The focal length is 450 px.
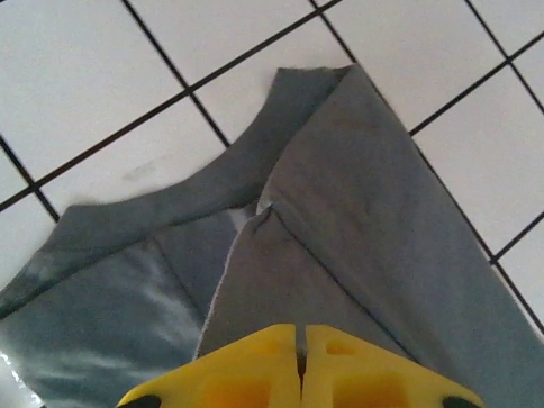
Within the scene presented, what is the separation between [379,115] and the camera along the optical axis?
0.280 m

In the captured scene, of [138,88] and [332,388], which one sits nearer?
[332,388]

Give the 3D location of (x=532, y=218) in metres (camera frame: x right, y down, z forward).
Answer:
(0.177, 0.010, 0.294)

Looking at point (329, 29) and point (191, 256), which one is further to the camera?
point (329, 29)

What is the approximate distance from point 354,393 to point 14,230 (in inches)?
8.92

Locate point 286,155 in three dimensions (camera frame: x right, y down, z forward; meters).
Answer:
(0.009, -0.029, 0.267)

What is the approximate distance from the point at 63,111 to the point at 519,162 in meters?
0.291

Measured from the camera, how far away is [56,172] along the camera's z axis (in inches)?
9.70

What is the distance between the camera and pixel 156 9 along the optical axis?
10.37 inches

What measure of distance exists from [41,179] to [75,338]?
0.087m

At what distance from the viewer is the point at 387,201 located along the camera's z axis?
0.276m

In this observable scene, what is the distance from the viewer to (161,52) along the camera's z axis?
262mm

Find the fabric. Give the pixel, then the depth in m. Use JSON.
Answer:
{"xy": [382, 207], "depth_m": 0.275}

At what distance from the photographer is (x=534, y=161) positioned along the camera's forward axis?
11.76 inches

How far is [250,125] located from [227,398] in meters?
0.209

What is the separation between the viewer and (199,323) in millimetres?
243

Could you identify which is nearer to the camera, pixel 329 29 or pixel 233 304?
pixel 233 304

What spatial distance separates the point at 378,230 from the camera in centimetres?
27.3
